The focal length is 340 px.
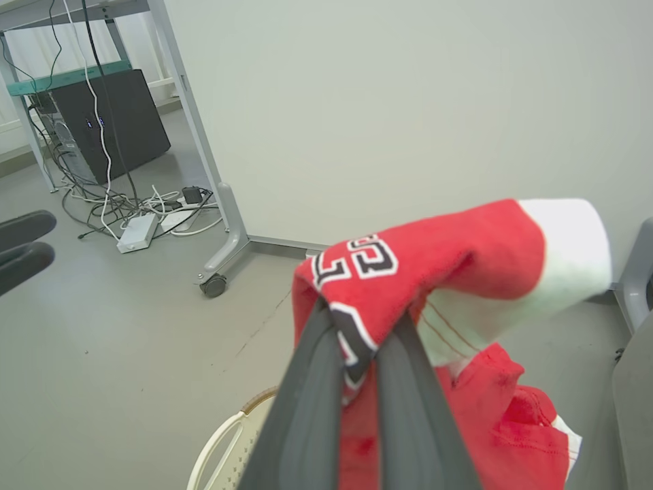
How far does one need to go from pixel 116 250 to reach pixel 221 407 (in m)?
0.82

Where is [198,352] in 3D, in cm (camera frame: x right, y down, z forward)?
(-28.2, 23.9, 77.1)

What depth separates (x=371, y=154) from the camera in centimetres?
69.2

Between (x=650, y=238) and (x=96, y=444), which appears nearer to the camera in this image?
(x=650, y=238)

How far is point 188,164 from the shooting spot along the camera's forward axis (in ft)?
6.16

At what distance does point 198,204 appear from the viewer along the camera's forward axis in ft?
4.47

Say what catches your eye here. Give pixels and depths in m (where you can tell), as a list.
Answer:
- dark computer case (110, 120): 1.748 m
- jersey (447, 273)

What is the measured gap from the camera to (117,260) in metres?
1.15

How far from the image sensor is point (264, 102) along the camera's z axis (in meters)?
0.73

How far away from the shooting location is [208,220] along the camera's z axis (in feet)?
4.23

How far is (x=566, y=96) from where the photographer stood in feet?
1.59

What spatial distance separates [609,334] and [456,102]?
56.5 cm

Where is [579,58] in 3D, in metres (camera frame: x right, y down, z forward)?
(0.383, -0.285, 0.451)

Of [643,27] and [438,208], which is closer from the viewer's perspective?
[643,27]

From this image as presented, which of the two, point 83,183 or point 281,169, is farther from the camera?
point 83,183

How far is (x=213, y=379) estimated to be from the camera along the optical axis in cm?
70.2

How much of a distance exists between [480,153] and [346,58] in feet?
1.00

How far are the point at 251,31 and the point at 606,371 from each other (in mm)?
938
